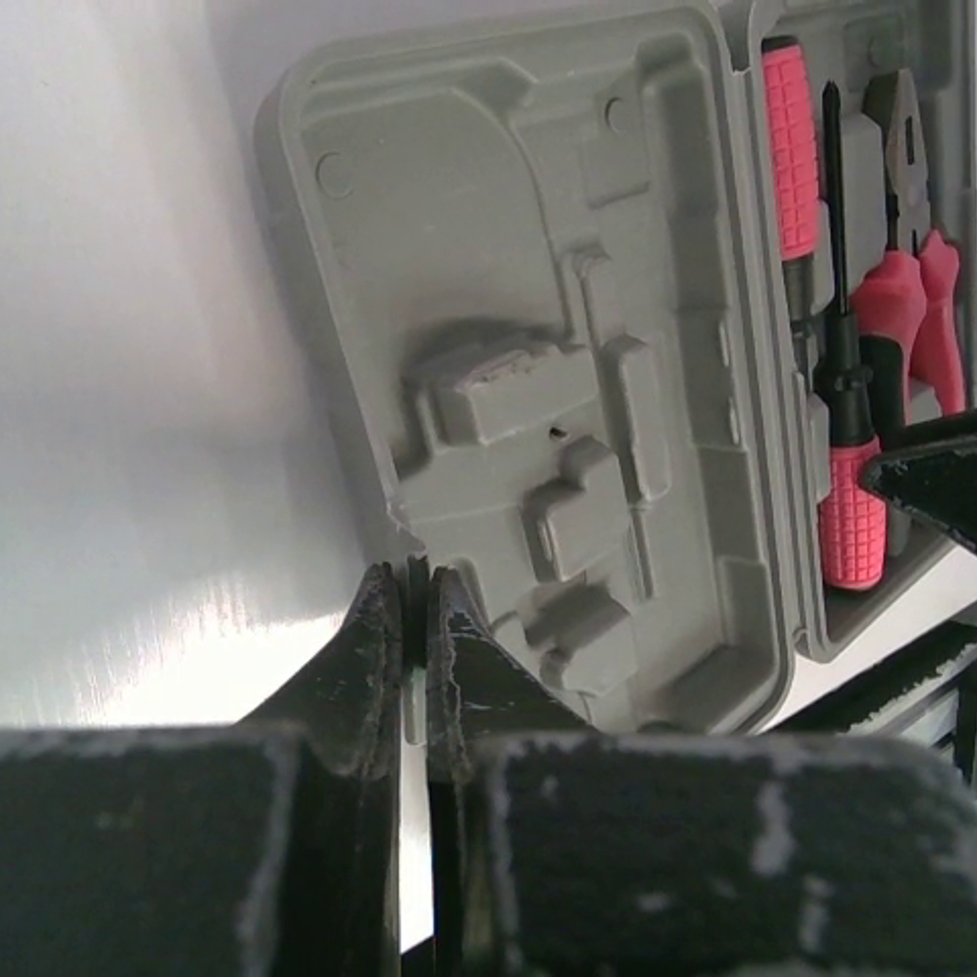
Operator: How far forward until the jaws are level with the case located at (526, 208), in inches?
Robot: 3
Operator: Tell me which way, left or right, the TCP should go for the screwdriver located at (851, 520).
Robot: right
Operator: Does the end effector have to travel left to line up with the case located at (526, 208)? Write 1 for yes and 0 for no.
Robot: 0
Operator: How far must I push the gripper forward so the fingertips line up with the screwdriver located at (851, 520), in inches?
Robot: 3
